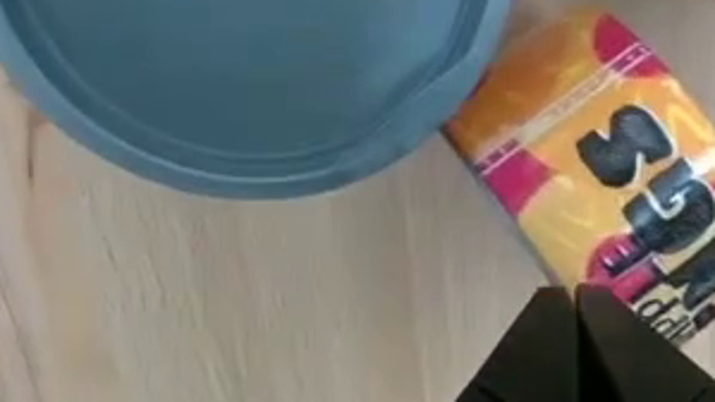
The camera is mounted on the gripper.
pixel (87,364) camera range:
22.9 cm
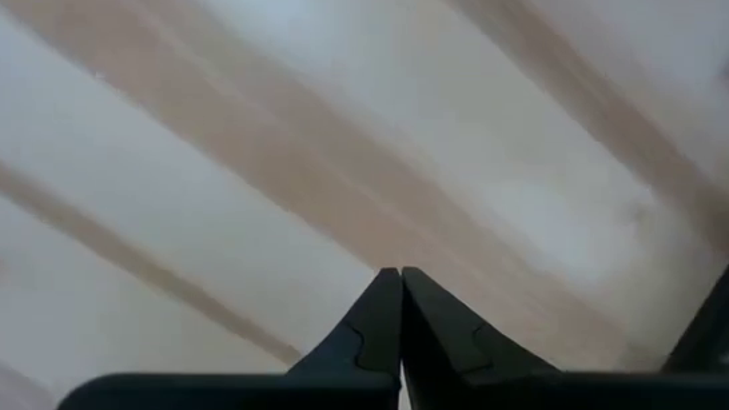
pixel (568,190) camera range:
17.2 cm
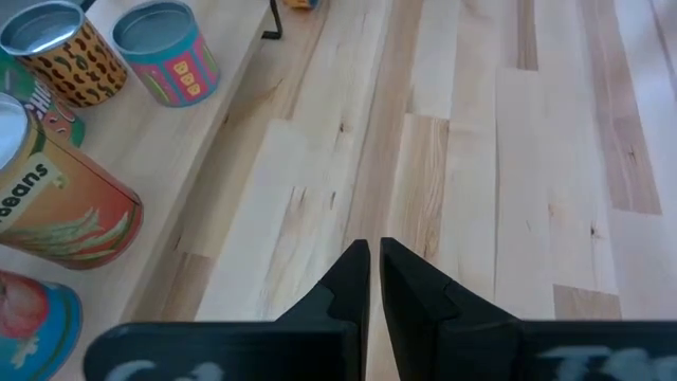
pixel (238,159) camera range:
32.5 cm
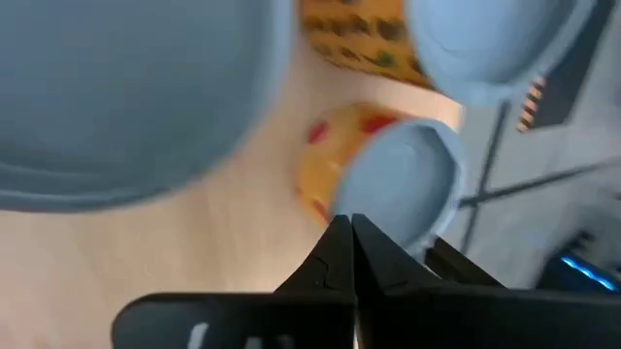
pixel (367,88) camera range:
13.3 cm
